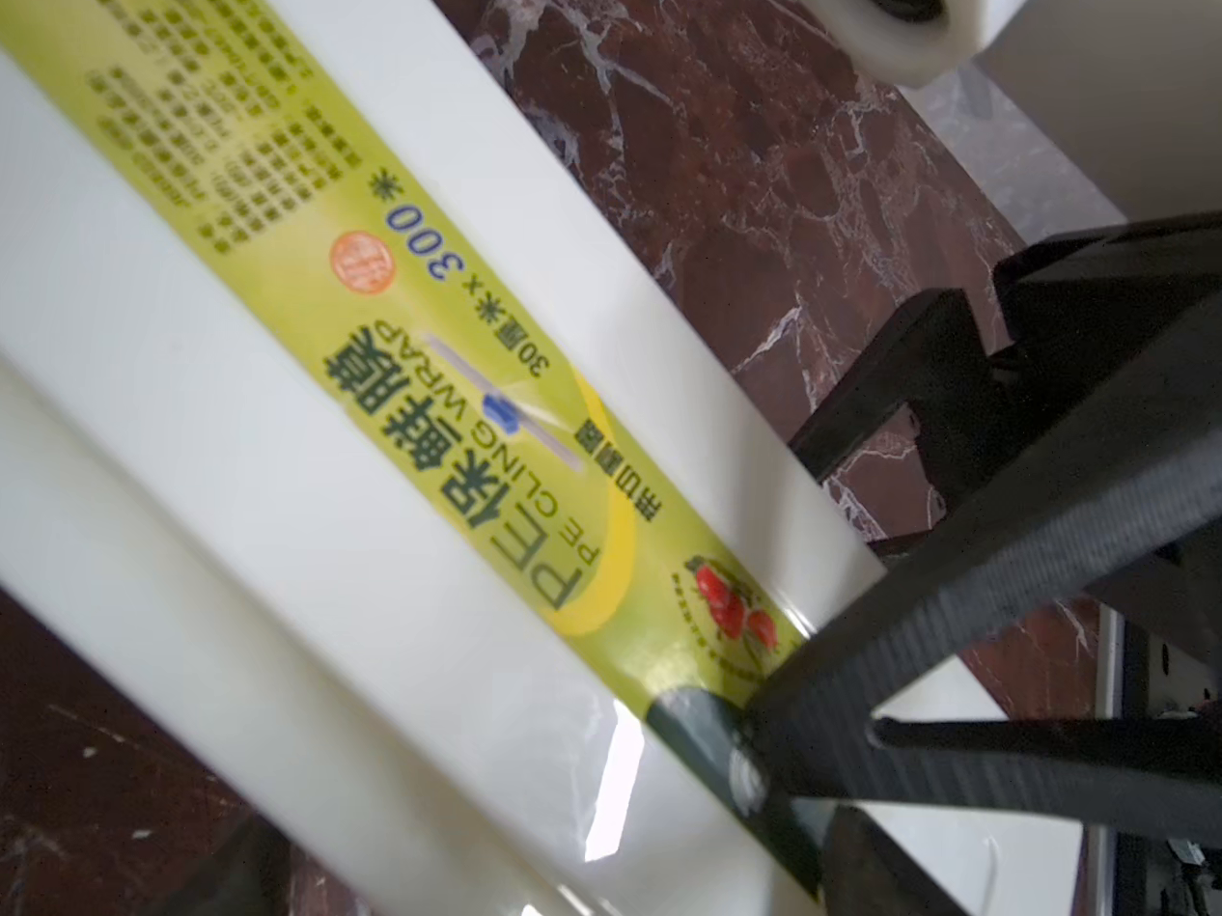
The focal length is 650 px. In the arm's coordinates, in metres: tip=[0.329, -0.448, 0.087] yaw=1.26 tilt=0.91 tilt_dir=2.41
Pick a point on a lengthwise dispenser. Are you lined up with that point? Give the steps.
Lengthwise dispenser: pixel (230, 323)
Going straight down, the gripper lands at: (551, 843)
Error right in the picture ≈ -0.052 m
Error up in the picture ≈ 0.056 m
Picture right, in the arm's axes = (cos(yaw), sin(yaw)) = (cos(1.26), sin(1.26)) = (0.306, 0.952)
Picture up, in the arm's axes = (-sin(yaw), cos(yaw)) = (-0.952, 0.306)
Move = error right × picture right + error up × picture up = -0.052 × (0.306, 0.952) + 0.056 × (-0.952, 0.306) = (-0.069, -0.032) m
Target = tip + move = (0.329, -0.448) + (-0.069, -0.032) = (0.260, -0.480) m
Length of the move = √((-0.069)² + (-0.032)²) = 0.076 m
Lined up (within 0.02 m)? 0.076 ≥ 0.02, so no
